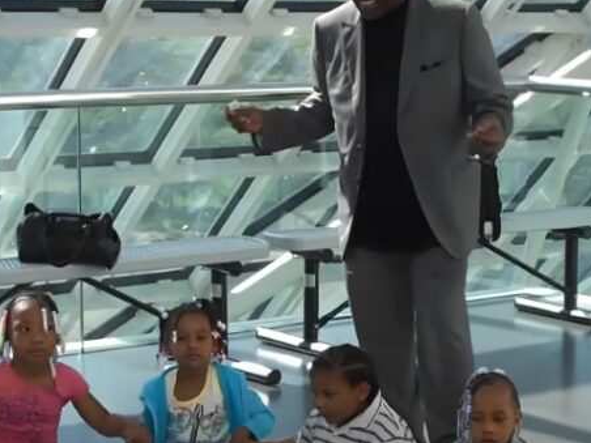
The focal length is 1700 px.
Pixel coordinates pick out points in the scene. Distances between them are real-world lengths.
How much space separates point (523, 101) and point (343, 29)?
3.06 meters

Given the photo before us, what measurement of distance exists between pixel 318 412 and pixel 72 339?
2447 millimetres

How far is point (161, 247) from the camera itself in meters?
6.75

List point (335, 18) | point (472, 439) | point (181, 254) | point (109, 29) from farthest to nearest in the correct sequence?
point (109, 29) > point (181, 254) > point (335, 18) > point (472, 439)

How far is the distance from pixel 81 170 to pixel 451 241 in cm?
238

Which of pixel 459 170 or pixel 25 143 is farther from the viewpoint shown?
pixel 25 143

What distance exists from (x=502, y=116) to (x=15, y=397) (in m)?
1.61

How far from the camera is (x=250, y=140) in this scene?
556 cm

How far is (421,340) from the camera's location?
5144mm

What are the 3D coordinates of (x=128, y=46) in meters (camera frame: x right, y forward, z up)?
(-1.27, 12.98, 1.33)

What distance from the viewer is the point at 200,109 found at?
7.25 metres

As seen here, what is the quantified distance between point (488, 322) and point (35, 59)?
239 inches

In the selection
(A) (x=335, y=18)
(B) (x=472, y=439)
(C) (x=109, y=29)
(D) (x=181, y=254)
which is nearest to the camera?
(B) (x=472, y=439)

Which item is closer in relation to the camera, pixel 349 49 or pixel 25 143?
pixel 349 49

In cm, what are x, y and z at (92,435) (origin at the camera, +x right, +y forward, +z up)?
(-68, 570, -72)

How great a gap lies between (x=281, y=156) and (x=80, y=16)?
183 inches

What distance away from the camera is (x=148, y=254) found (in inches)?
260

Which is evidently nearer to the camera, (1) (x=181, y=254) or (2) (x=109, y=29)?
(1) (x=181, y=254)

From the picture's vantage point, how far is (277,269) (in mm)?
7685

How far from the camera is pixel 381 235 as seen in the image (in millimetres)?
5090

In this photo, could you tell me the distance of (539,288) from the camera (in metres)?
8.06

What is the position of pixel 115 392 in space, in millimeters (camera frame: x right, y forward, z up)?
(-666, 6316, -635)

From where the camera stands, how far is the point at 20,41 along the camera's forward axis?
1238 cm
